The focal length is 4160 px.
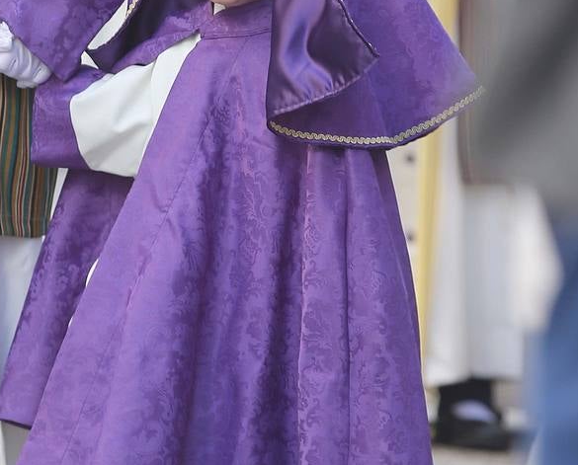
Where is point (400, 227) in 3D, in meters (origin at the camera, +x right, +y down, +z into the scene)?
(0.22, -0.01, 8.05)

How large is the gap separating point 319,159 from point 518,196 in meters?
4.56

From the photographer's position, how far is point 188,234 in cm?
773

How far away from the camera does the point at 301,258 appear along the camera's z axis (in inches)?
307

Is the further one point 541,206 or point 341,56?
point 341,56

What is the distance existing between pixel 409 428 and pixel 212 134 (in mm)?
708

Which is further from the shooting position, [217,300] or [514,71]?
[217,300]

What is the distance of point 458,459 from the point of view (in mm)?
13547

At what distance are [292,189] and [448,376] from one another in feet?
19.4

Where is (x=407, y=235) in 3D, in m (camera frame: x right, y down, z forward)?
(0.40, 0.01, 13.95)

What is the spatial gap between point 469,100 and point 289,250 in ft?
1.87

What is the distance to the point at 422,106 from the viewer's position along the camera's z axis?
26.8 ft

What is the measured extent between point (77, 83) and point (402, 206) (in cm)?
570

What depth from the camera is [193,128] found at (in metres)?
7.89

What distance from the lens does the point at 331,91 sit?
762 cm

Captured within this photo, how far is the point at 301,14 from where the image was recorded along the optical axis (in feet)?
25.5

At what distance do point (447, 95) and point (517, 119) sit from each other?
5.39 metres

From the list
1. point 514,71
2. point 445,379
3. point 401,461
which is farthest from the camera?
point 445,379

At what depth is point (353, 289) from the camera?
25.3 feet

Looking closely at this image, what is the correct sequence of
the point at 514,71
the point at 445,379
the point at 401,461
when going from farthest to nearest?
the point at 445,379, the point at 401,461, the point at 514,71

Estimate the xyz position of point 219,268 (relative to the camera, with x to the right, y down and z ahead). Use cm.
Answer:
(-13, 7, 780)

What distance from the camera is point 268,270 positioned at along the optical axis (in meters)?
7.78
